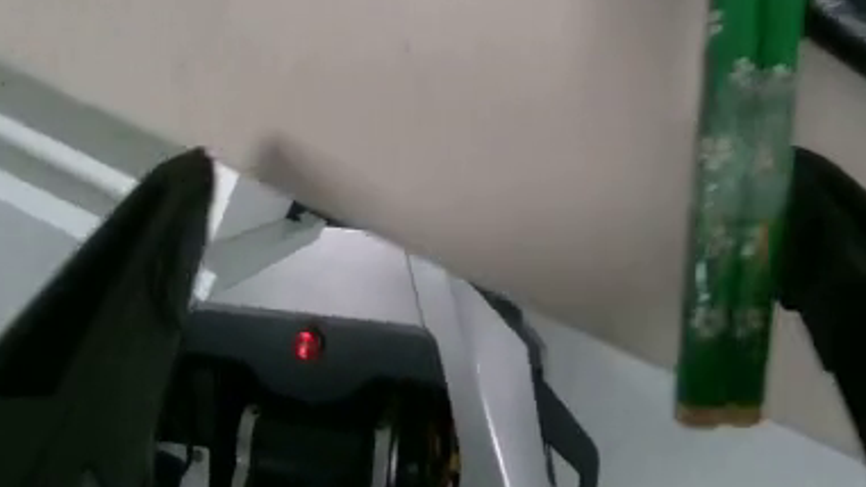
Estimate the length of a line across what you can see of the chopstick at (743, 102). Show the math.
Physical span ≈ 1.2 cm
Endpoints: (703, 99), (791, 107)
Span in the image = √((791 − 703)² + (107 − 99)²) = 88 px
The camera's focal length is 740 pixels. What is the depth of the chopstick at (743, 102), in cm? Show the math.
Depth = focal length × physical span / span in the image = 740 × 1.2 / 88 = 10.1 cm
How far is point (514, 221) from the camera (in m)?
0.134
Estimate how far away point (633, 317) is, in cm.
13.3
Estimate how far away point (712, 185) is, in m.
0.110
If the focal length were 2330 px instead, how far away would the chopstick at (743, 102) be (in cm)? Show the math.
Depth = focal length × physical span / span in the image = 2330 × 1.2 / 88 = 31.8 cm
